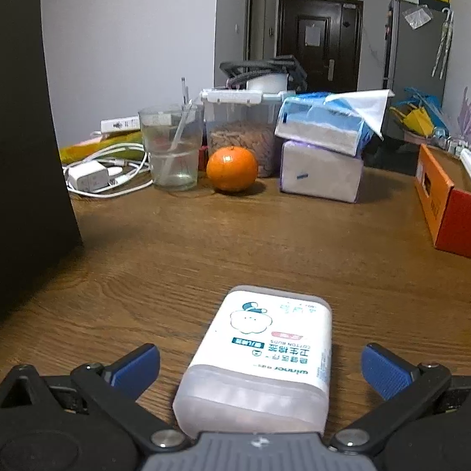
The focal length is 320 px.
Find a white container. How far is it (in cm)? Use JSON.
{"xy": [257, 374], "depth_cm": 12.8}
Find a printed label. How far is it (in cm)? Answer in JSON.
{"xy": [257, 334], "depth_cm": 14.7}
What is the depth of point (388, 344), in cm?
19.8
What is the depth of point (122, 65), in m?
2.219
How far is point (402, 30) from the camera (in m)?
1.981
